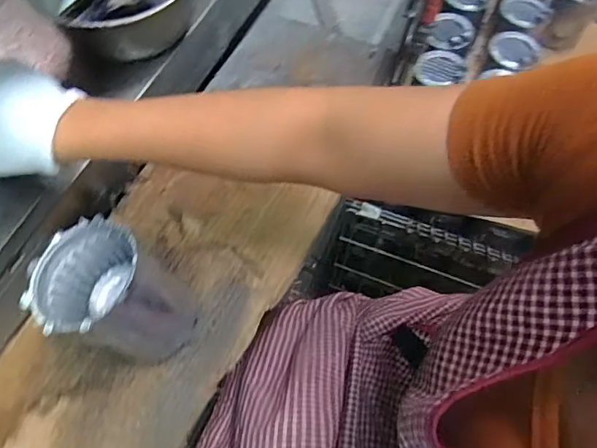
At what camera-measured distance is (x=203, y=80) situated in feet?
2.25

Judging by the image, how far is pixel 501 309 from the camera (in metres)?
0.30

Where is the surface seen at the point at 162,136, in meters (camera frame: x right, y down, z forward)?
(-0.108, -0.069, 0.384)

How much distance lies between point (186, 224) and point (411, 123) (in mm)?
285

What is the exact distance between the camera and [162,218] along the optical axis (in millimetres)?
528

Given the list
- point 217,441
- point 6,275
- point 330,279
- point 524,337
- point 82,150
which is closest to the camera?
point 524,337

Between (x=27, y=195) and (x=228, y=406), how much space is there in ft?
1.08

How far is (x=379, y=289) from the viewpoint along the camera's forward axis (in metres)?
1.10

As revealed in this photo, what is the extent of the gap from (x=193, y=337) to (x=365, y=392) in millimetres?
211

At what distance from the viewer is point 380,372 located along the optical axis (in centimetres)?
54.8

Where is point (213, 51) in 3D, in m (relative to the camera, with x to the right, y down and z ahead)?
(-0.116, -0.236, 0.663)

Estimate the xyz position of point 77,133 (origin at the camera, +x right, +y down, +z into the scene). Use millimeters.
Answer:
(-170, -69, 373)

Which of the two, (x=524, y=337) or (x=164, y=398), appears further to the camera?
(x=164, y=398)

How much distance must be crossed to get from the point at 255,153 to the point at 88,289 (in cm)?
19.6

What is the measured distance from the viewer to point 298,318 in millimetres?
684

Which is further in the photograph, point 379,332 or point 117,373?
point 379,332

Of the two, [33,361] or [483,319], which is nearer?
[483,319]

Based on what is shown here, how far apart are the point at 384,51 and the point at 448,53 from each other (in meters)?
0.24

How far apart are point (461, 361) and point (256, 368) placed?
32.4cm

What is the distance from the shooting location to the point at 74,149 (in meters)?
0.38

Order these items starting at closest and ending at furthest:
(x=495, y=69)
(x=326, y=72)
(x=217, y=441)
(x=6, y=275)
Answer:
(x=6, y=275)
(x=217, y=441)
(x=326, y=72)
(x=495, y=69)

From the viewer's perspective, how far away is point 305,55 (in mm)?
645

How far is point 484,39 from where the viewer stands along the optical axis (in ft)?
3.13
